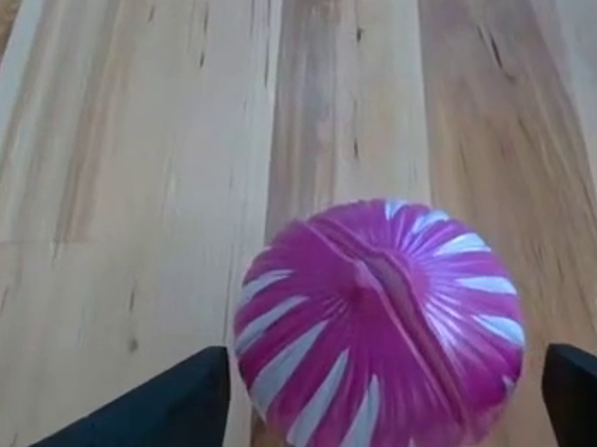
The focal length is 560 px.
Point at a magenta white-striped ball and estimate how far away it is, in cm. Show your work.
Location: (382, 331)
Endpoints: (236, 335), (524, 335)
Apparent size = 524 - 236 = 288 px
Physical size ~ 5.2 cm
Depth = focal length * physical size / apparent size = 560 * 5.2 / 288 = 10.1 cm
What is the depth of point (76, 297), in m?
0.14
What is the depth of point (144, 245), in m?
0.14
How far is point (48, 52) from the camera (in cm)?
17.3
